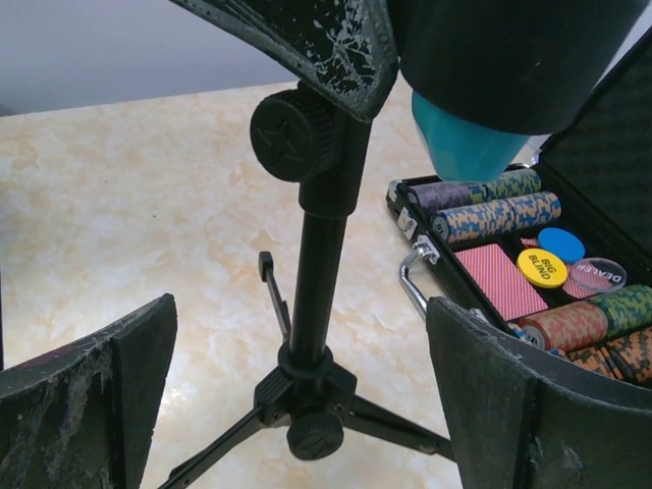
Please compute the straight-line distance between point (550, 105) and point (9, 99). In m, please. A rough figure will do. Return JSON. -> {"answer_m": 0.73}
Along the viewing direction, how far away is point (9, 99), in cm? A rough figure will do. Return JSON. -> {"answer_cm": 60}
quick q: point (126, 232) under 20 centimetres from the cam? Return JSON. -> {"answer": false}
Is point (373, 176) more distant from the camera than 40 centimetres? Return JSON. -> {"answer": true}
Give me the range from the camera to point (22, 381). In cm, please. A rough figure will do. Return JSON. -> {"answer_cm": 8}
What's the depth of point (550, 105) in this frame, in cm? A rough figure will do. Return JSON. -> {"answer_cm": 6}
